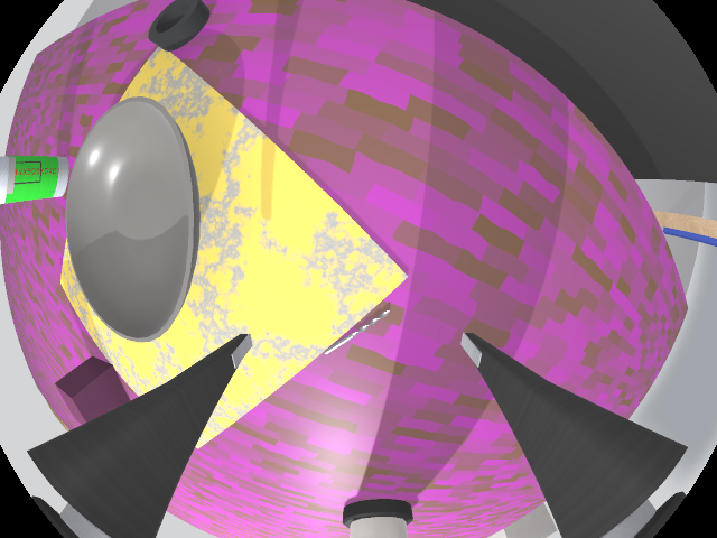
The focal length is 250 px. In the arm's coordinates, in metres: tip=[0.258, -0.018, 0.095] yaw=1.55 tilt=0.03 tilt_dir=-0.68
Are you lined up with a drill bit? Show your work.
Drill bit: pixel (355, 333)
Where the gripper would land: (357, 314)
Error right in the picture ~ -0.001 m
Error up in the picture ~ -0.013 m
Picture right, in the arm's axes = (cos(yaw), sin(yaw)) = (cos(1.55), sin(1.55)) = (0.021, 1.000)
Picture up, in the arm's axes = (-sin(yaw), cos(yaw)) = (-1.000, 0.021)
Move = error right * picture right + error up * picture up = -0.001 * (0.021, 1.000) + (-0.013) * (-1.000, 0.021) = (0.013, -0.001) m
Target = tip + move = (0.258, -0.018) + (0.013, -0.001) = (0.271, -0.019) m
Distance to move = sqrt(0.013**2 + (-0.001)**2) = 0.013 m
Lined up (within 0.02 m)? 0.013 < 0.02, so yes
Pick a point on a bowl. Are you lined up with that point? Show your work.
Bowl: pixel (134, 219)
Where the gripper would land: (357, 314)
Error right in the picture ~ -0.159 m
Error up in the picture ~ 0.064 m
Picture right, in the arm's axes = (cos(yaw), sin(yaw)) = (cos(1.55), sin(1.55)) = (0.021, 1.000)
Picture up, in the arm's axes = (-sin(yaw), cos(yaw)) = (-1.000, 0.021)
Move = error right * picture right + error up * picture up = -0.159 * (0.021, 1.000) + 0.064 * (-1.000, 0.021) = (-0.067, -0.158) m
Target = tip + move = (0.258, -0.018) + (-0.067, -0.158) = (0.191, -0.176) m
Distance to move = sqrt((-0.067)**2 + (-0.158)**2) = 0.172 m
Lined up (within 0.02 m)? 0.172 >= 0.02, so no
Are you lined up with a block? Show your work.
Block: pixel (106, 382)
Where the gripper would land: (357, 314)
Error right in the picture ~ -0.273 m
Error up in the picture ~ -0.097 m
Picture right, in the arm's axes = (cos(yaw), sin(yaw)) = (cos(1.55), sin(1.55)) = (0.021, 1.000)
Picture up, in the arm's axes = (-sin(yaw), cos(yaw)) = (-1.000, 0.021)
Move = error right * picture right + error up * picture up = -0.273 * (0.021, 1.000) + (-0.097) * (-1.000, 0.021) = (0.091, -0.275) m
Target = tip + move = (0.258, -0.018) + (0.091, -0.275) = (0.349, -0.293) m
Distance to move = sqrt(0.091**2 + (-0.275)**2) = 0.290 m
Lined up (within 0.02 m)? 0.290 >= 0.02, so no
